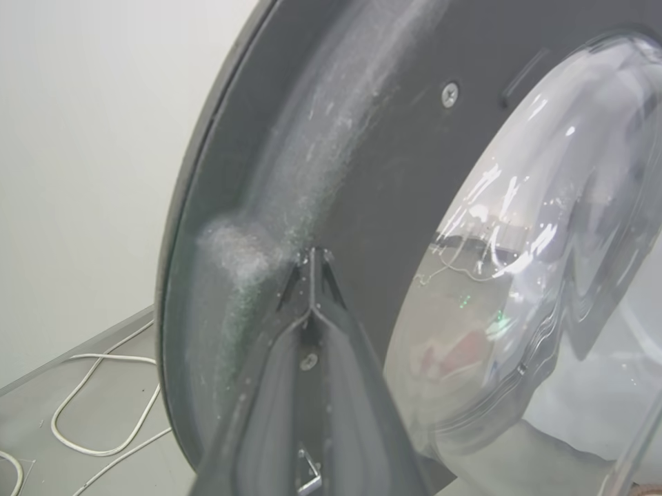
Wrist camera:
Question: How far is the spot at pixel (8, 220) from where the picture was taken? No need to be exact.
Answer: roughly 23in

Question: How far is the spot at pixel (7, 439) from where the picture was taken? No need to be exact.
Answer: roughly 25in

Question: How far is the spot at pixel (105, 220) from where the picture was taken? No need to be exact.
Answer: roughly 27in

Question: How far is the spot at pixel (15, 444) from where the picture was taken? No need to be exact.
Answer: roughly 25in

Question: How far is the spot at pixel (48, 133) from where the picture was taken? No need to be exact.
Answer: roughly 22in

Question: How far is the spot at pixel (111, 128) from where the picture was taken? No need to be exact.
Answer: roughly 24in

